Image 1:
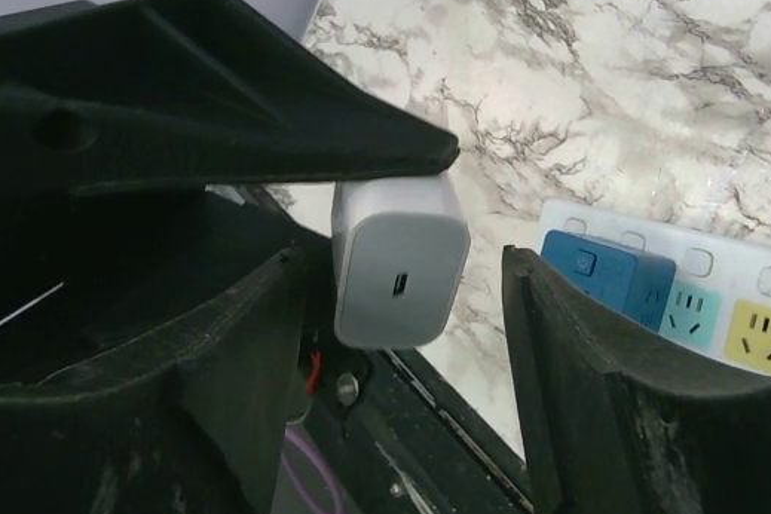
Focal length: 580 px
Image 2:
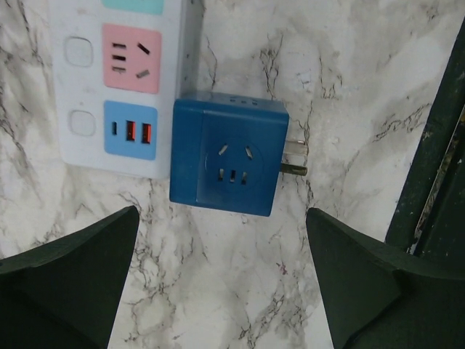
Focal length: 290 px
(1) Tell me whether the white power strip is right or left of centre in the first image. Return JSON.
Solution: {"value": "right"}
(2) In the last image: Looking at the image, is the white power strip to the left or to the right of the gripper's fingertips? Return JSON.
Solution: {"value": "left"}
